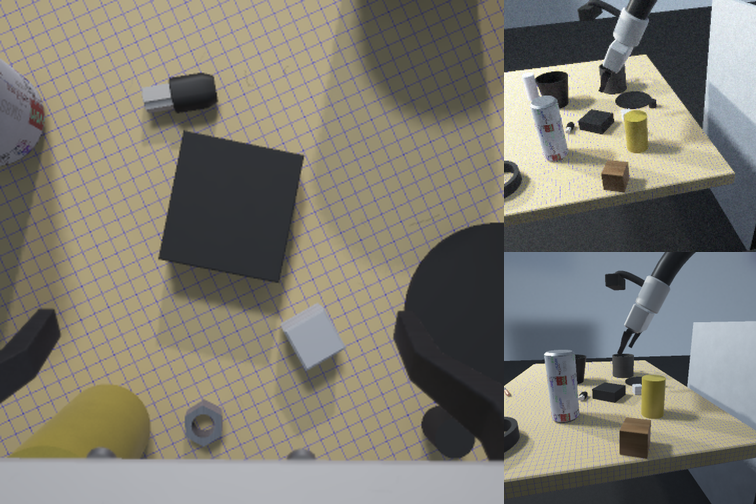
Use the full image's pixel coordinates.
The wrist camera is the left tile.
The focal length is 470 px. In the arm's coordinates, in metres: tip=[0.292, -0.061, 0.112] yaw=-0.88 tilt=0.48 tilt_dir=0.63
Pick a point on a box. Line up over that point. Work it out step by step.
Box: at (231, 206)
Spot straight below the gripper: (236, 286)
Offset right in the picture ≈ -0.003 m
Offset up in the picture ≈ 0.042 m
Picture right, in the arm's axes = (cos(yaw), sin(yaw)) = (cos(-0.88), sin(-0.88)) = (0.637, -0.771)
Picture up, in the arm's axes = (-sin(yaw), cos(yaw)) = (0.771, 0.637)
Move = offset right × picture right + offset up × picture up = -0.003 × (0.637, -0.771) + 0.042 × (0.771, 0.637) = (0.030, 0.029) m
Target = tip + move = (0.292, -0.061) + (0.030, 0.029) = (0.322, -0.032) m
Distance to move = √(0.030² + 0.029²) = 0.042 m
Already lined up (within 0.02 m)? 0.042 ≥ 0.02, so no
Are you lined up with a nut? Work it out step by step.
Nut: at (203, 434)
Spot straight below the gripper: (236, 286)
Offset right in the picture ≈ -0.017 m
Offset up in the picture ≈ -0.079 m
Picture right, in the arm's axes = (cos(yaw), sin(yaw)) = (cos(-0.88), sin(-0.88)) = (0.637, -0.771)
Picture up, in the arm's axes = (-sin(yaw), cos(yaw)) = (0.771, 0.637)
Move = offset right × picture right + offset up × picture up = -0.017 × (0.637, -0.771) + (-0.079) × (0.771, 0.637) = (-0.072, -0.037) m
Target = tip + move = (0.292, -0.061) + (-0.072, -0.037) = (0.220, -0.098) m
Distance to move = √((-0.072)² + (-0.037)²) = 0.081 m
Lined up (within 0.02 m)? 0.081 ≥ 0.02, so no
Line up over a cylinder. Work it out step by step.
Cylinder: at (92, 426)
Spot straight below the gripper: (236, 286)
Offset right in the picture ≈ -0.061 m
Offset up in the picture ≈ -0.056 m
Picture right, in the arm's axes = (cos(yaw), sin(yaw)) = (cos(-0.88), sin(-0.88)) = (0.637, -0.771)
Picture up, in the arm's axes = (-sin(yaw), cos(yaw)) = (0.771, 0.637)
Move = offset right × picture right + offset up × picture up = -0.061 × (0.637, -0.771) + (-0.056) × (0.771, 0.637) = (-0.082, 0.011) m
Target = tip + move = (0.292, -0.061) + (-0.082, 0.011) = (0.210, -0.050) m
Distance to move = √((-0.082)² + 0.011²) = 0.083 m
Already lined up (within 0.02 m)? 0.083 ≥ 0.02, so no
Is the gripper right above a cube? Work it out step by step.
Cube: at (313, 336)
Spot straight below the gripper: (236, 286)
Offset right in the picture ≈ 0.039 m
Offset up in the picture ≈ -0.023 m
Picture right, in the arm's axes = (cos(yaw), sin(yaw)) = (cos(-0.88), sin(-0.88)) = (0.637, -0.771)
Picture up, in the arm's axes = (-sin(yaw), cos(yaw)) = (0.771, 0.637)
Move = offset right × picture right + offset up × picture up = 0.039 × (0.637, -0.771) + (-0.023) × (0.771, 0.637) = (0.007, -0.045) m
Target = tip + move = (0.292, -0.061) + (0.007, -0.045) = (0.299, -0.106) m
Distance to move = √(0.007² + (-0.045)²) = 0.046 m
Lined up (within 0.02 m)? 0.046 ≥ 0.02, so no
